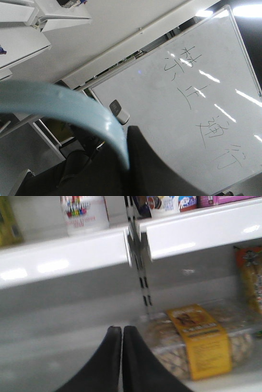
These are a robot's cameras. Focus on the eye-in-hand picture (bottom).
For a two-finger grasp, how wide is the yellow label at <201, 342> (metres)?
0.074 m
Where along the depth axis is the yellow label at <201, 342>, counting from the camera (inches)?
16.1 in
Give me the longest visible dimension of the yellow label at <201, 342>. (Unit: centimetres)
16.1 cm
